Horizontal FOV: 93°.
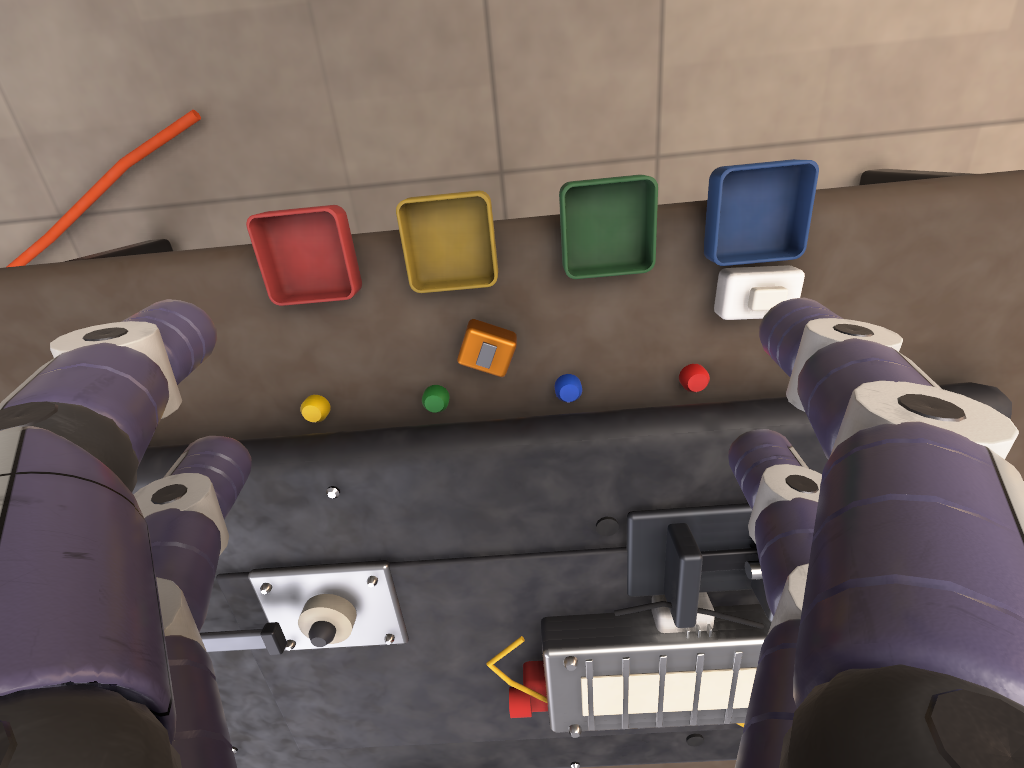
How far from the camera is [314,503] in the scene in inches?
20.14

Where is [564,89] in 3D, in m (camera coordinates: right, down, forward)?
(0.115, -0.644, 1.071)

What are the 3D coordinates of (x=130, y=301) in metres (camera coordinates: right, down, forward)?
(-0.373, -0.081, 0.479)

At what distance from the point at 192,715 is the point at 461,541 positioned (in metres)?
0.44

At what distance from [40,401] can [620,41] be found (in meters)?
1.22

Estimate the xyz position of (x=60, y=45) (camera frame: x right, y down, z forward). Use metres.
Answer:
(-0.959, -0.719, 1.040)

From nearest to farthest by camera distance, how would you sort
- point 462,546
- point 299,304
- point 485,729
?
point 299,304, point 462,546, point 485,729

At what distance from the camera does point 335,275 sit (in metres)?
0.46

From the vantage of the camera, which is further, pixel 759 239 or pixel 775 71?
pixel 775 71

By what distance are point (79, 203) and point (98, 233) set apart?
0.09 meters

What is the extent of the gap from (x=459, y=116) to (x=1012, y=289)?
1.00 meters

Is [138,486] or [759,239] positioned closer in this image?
[759,239]

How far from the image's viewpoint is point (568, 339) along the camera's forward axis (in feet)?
1.62

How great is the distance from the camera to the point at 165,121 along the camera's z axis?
1.10 metres

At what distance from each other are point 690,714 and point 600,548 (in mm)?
239

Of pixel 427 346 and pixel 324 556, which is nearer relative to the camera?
pixel 427 346

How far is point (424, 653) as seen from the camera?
60.2cm

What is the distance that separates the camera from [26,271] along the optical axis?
0.48m

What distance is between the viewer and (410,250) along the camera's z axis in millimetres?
443

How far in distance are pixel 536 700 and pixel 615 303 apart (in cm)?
47.9

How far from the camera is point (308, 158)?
1.13m

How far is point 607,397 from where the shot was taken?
522 millimetres

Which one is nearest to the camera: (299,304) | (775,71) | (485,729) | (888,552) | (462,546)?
(888,552)
